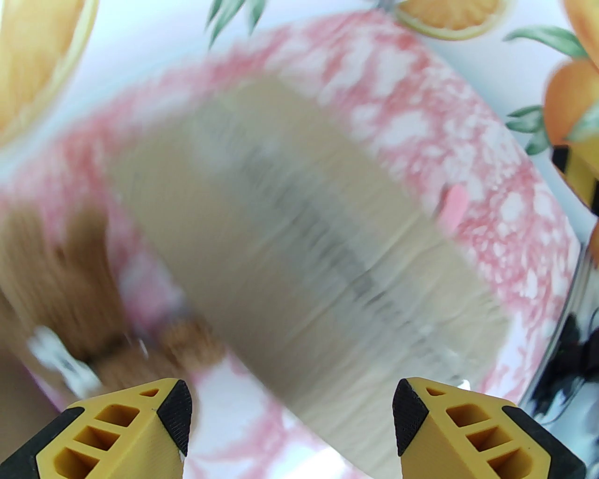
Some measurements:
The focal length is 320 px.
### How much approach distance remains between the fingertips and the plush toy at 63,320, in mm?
67

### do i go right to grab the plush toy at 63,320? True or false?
False.

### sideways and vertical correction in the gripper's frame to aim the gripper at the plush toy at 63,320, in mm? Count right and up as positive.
[-146, -39]

